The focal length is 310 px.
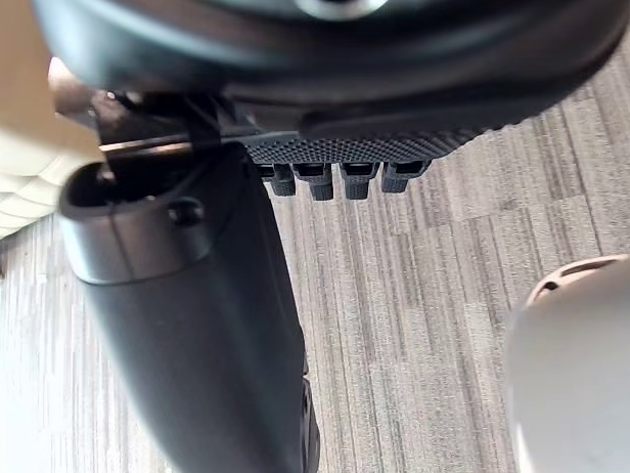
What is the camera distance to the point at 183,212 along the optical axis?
47 mm

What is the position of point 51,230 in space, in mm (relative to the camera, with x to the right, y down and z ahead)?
(-1218, -25, 1458)

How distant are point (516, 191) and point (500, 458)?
0.49 meters

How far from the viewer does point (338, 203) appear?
0.77 metres

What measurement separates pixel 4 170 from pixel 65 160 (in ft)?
0.82

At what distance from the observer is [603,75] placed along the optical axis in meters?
0.54

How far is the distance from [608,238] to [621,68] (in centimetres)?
30.8

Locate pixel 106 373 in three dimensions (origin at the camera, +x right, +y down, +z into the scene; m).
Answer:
(-0.746, 0.491, 1.119)

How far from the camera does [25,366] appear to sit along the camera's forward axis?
4.662 ft

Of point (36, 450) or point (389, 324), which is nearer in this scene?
point (389, 324)

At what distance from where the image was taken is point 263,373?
6.2 cm

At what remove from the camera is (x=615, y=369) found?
0.200ft

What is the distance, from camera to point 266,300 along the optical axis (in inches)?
2.44

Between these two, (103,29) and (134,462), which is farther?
(134,462)

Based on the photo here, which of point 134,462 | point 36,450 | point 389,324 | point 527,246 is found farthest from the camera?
point 36,450

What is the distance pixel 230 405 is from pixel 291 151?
0.179ft

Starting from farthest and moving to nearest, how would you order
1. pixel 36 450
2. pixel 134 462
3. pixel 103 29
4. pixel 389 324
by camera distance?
pixel 36 450 → pixel 134 462 → pixel 389 324 → pixel 103 29

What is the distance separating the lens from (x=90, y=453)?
110.5cm

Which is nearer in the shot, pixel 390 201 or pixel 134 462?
pixel 390 201

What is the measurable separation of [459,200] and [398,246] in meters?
0.16

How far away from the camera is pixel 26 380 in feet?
4.59

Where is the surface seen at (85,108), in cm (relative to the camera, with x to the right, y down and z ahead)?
(-3.6, -2.0, 5.0)

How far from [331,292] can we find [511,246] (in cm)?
39.1
